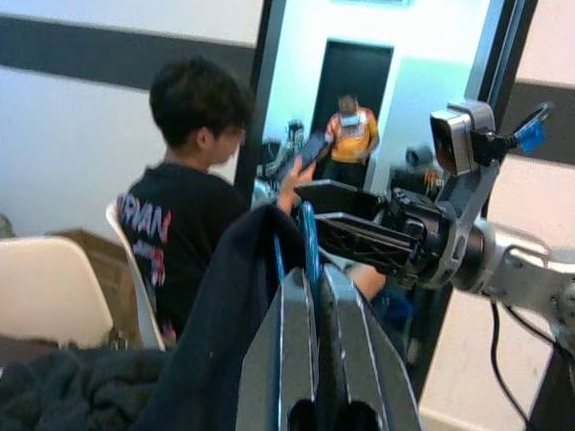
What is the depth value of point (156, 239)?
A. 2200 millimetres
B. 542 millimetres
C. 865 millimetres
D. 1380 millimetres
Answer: C
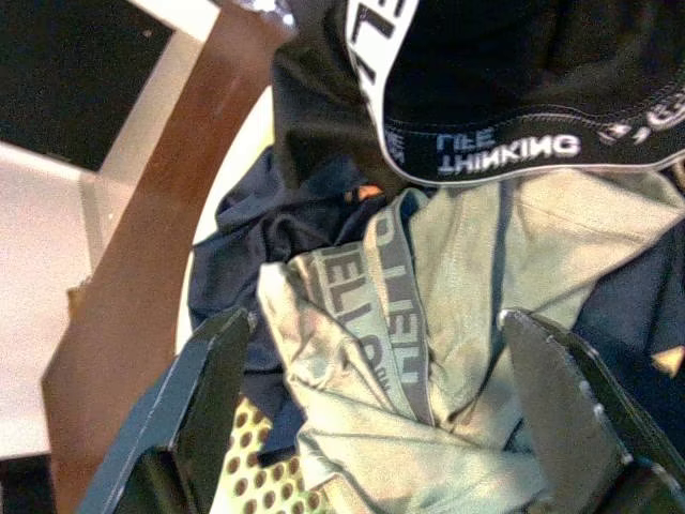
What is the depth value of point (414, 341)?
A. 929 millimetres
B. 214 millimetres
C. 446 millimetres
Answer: B
